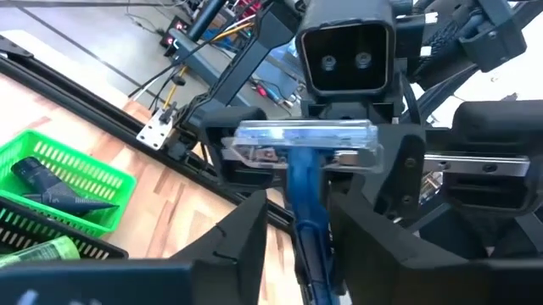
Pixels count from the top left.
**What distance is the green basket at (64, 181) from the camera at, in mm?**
377 millimeters

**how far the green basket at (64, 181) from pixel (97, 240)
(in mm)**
121 millimeters

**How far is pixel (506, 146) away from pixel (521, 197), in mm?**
30 millimeters

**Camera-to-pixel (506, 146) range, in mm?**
135 millimeters

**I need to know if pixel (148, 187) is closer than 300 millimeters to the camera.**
Nope

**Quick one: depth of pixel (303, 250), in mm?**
97 millimeters

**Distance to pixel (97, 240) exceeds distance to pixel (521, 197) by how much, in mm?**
176 millimeters

